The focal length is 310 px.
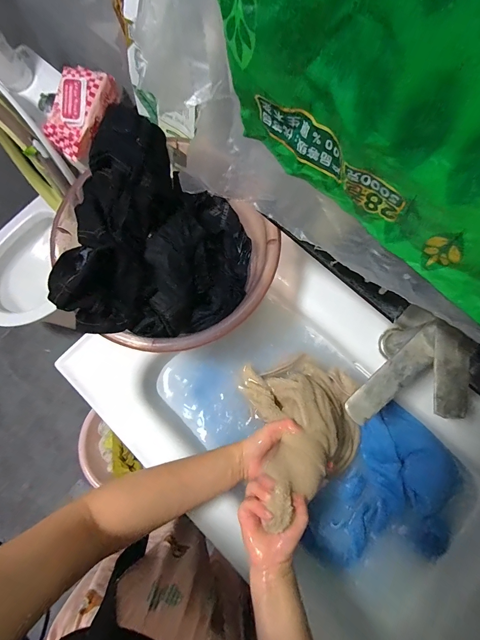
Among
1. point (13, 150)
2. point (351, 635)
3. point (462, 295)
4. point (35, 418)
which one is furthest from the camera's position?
point (35, 418)

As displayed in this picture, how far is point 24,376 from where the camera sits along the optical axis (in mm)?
1372

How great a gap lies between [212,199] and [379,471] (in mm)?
555

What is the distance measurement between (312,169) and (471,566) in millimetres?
648

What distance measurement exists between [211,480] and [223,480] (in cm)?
1.8

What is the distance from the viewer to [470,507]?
516 millimetres

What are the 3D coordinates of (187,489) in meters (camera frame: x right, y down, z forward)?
(-0.070, 0.224, 0.410)

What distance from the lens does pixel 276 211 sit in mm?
307

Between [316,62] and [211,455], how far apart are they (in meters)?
0.448

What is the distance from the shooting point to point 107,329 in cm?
42.3

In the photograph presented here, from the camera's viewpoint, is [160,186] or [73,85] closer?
[160,186]

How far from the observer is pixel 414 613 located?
1.572 feet

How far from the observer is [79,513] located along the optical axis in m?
0.334

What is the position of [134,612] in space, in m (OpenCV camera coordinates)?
(-0.135, 0.373, 0.395)

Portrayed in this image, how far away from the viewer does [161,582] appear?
0.473 metres

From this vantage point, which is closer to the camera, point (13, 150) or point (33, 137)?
point (33, 137)

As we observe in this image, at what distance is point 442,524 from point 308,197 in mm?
581

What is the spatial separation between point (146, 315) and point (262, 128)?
0.954 feet

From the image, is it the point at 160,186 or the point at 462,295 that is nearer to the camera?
the point at 462,295

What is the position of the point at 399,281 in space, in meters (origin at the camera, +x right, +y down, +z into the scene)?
(0.126, -0.031, 0.243)

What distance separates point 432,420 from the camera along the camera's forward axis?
0.548 metres

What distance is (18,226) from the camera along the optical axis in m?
1.056

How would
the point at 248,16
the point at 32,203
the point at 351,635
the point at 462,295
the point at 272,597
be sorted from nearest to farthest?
1. the point at 248,16
2. the point at 462,295
3. the point at 272,597
4. the point at 351,635
5. the point at 32,203
